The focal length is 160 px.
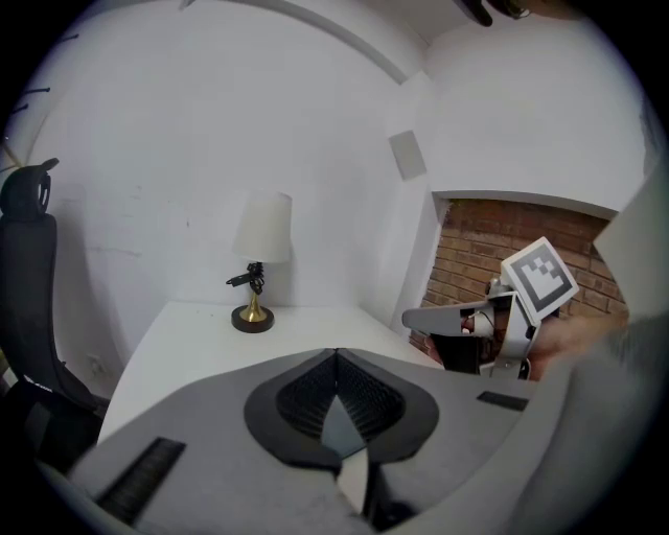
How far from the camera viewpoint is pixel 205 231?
417 mm

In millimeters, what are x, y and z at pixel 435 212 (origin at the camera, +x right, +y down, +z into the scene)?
(533, -288, 737)

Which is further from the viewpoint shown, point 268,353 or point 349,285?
point 349,285

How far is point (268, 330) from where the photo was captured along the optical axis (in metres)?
0.437

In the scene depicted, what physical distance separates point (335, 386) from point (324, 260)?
576 millimetres

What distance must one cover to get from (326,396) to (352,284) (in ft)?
2.254

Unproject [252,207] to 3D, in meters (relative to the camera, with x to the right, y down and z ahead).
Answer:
(-0.200, -0.144, 0.345)

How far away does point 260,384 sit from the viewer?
55mm

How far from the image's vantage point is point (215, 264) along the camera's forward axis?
455 mm

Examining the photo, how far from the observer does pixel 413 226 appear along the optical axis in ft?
2.321

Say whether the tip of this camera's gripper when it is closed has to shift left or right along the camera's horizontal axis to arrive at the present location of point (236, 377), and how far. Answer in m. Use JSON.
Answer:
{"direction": "left", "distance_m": 0.052}

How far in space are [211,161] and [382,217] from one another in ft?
2.454

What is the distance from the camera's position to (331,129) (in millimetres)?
530

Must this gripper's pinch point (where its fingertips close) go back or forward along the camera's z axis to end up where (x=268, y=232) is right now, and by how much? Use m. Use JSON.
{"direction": "forward", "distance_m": 0.251}

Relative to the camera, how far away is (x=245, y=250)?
0.346 meters

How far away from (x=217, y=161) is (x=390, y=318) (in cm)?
95.7

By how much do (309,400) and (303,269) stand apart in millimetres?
565

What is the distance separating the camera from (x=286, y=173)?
0.502 metres

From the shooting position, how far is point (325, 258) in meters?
0.659

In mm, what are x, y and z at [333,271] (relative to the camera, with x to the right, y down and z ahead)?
(-6, 20, 694)

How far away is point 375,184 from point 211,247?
73.4 cm

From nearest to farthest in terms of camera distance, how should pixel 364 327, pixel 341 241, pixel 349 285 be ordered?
pixel 364 327
pixel 341 241
pixel 349 285

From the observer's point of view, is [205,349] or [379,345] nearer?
[205,349]

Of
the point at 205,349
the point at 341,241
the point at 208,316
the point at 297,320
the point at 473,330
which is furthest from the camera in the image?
the point at 341,241

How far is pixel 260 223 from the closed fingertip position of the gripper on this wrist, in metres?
0.343

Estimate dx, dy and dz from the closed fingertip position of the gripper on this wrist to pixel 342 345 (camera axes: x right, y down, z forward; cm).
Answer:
(1.4, 18.9, 34.5)

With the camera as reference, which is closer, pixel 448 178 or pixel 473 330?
pixel 473 330
